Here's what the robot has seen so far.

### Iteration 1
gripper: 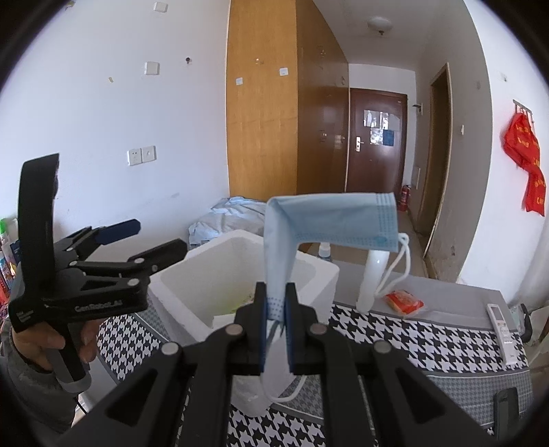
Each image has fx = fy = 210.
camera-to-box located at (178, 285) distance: 24.9 cm

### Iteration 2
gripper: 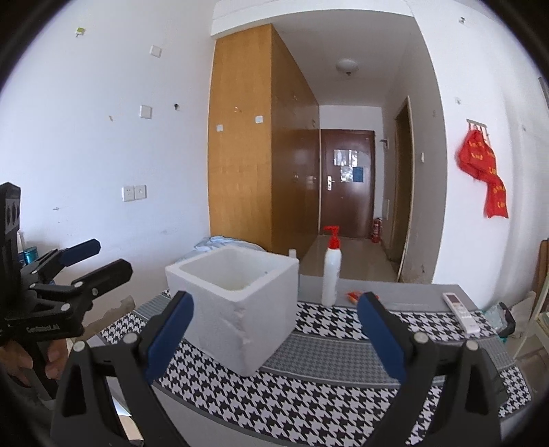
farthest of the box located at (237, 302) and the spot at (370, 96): the spot at (370, 96)
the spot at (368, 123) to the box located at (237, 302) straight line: 408.8 cm
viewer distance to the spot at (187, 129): 138.7 cm
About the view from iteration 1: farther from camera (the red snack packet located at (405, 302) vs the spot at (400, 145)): the spot at (400, 145)
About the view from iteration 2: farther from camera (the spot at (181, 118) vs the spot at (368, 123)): the spot at (368, 123)
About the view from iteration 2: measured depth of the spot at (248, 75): 136.7 cm
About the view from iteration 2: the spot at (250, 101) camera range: 142.9 cm
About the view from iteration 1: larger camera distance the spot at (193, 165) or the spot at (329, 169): the spot at (329, 169)
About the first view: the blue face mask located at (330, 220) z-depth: 12.9 cm
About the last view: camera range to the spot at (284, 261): 37.5 cm
